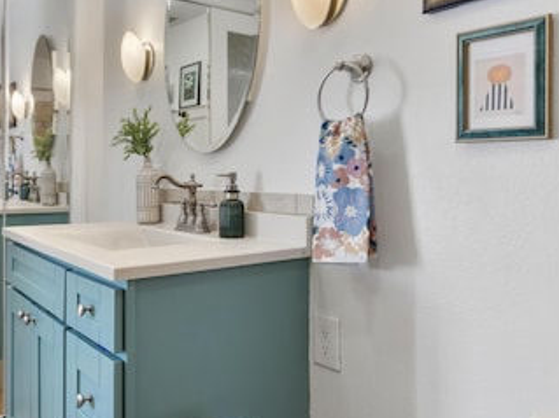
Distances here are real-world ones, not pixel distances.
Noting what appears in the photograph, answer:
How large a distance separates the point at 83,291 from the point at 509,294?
97 cm

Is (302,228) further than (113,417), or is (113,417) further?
(302,228)

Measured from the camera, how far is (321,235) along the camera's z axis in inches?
53.8

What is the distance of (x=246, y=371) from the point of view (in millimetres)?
1406

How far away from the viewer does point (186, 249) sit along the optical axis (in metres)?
1.43

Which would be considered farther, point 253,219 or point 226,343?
point 253,219

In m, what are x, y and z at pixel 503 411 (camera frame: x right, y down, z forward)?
(0.44, 0.41, 1.18)

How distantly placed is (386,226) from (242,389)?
56 cm

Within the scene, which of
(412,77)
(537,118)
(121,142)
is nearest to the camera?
(537,118)

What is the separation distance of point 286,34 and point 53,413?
1335 mm

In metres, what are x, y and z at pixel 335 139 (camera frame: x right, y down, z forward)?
(0.13, -0.18, 1.34)

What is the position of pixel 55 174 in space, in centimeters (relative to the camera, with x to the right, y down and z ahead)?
(-112, -17, 246)

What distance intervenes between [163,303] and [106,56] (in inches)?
68.1

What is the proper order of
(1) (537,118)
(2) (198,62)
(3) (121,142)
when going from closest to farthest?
1. (1) (537,118)
2. (2) (198,62)
3. (3) (121,142)

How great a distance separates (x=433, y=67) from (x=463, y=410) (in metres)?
0.76

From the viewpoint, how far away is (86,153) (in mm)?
2521

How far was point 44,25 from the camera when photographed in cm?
235

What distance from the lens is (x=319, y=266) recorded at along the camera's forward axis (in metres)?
1.53

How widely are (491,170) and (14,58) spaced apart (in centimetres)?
210

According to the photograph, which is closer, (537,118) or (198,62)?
(537,118)

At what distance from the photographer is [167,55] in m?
2.03

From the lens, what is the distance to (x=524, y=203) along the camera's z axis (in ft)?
3.67

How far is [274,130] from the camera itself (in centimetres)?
164
